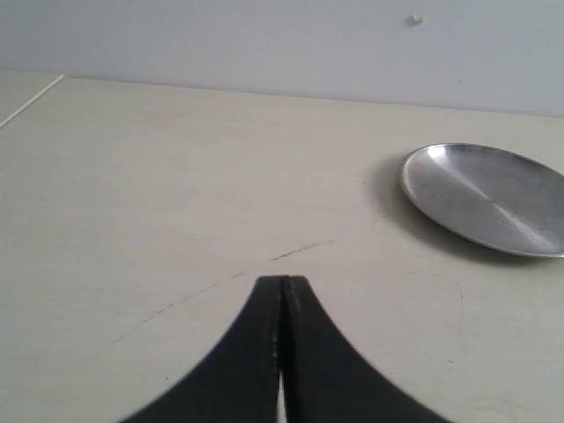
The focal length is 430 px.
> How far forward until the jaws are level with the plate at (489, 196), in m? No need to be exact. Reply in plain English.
The approach depth from the fingertips to the plate at (489, 196) is about 0.35 m.
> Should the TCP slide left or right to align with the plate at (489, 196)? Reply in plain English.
The plate at (489, 196) is positioned to the gripper's right.
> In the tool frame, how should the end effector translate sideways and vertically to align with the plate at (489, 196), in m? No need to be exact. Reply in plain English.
In the gripper frame, pointing the fingers straight at the plate at (489, 196) calls for a shift of 0.23 m right and 0.10 m down.
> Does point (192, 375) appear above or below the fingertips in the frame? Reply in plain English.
Point (192, 375) appears below the fingertips in the frame.
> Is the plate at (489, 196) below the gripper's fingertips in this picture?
No.
